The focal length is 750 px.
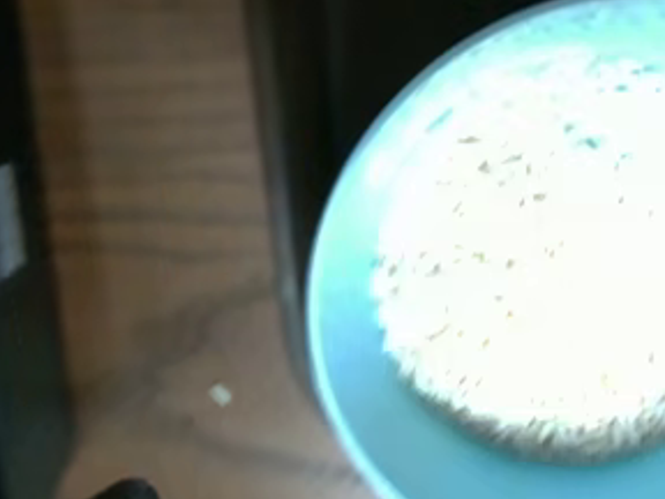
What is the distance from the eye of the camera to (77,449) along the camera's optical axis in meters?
0.216

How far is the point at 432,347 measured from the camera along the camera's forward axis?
17.0cm

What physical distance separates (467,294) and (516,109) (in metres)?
0.042

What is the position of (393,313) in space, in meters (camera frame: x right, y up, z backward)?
(0.014, -0.014, -0.165)

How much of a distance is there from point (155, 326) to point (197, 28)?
0.247 feet

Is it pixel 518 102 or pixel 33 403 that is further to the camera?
pixel 33 403

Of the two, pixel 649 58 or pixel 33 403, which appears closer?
pixel 649 58

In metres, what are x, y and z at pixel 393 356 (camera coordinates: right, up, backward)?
(0.014, -0.024, -0.168)

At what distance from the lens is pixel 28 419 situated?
0.182m

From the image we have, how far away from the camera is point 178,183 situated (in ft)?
0.616

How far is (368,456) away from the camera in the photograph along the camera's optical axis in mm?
150

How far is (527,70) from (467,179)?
0.026 metres

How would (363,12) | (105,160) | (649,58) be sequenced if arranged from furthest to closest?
(105,160), (363,12), (649,58)

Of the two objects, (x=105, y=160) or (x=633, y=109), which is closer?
(x=633, y=109)

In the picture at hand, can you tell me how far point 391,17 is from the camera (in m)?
0.167

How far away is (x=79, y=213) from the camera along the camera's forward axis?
194mm

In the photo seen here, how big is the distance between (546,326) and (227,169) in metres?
0.084

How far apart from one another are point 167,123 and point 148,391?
7.2 cm

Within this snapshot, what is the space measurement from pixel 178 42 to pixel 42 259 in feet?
0.203

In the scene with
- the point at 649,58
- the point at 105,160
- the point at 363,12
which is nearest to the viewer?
the point at 649,58

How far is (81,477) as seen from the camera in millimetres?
219

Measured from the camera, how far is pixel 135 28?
0.177 metres

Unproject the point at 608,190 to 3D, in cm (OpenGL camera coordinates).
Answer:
(6.0, 1.3, -15.5)
